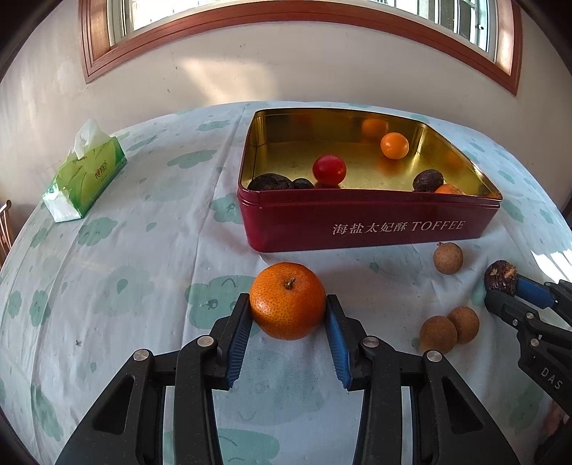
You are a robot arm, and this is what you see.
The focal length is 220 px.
Query: In image coordinates, is the dark wrinkled fruit @ (x=428, y=180) located right or left of the patterned cloth @ (x=159, y=260)?
Result: Right
Query: Which direction, right or left, gets the red tomato @ (x=328, y=170) over to the dark wrinkled fruit @ (x=428, y=180)?
Result: Right
Query: Is the dark wrinkled fruit @ (x=428, y=180) sitting left or right of the large orange @ (x=286, y=294) in the photo?
Result: Right
Query: For the patterned cloth @ (x=159, y=260) to reach the large orange @ (x=286, y=294), which depth direction relative to the camera is needed: farther or closer?
Result: Closer
Query: to bring the red tomato @ (x=328, y=170) to the large orange @ (x=286, y=294), closer to camera or farther from camera?
Result: Closer
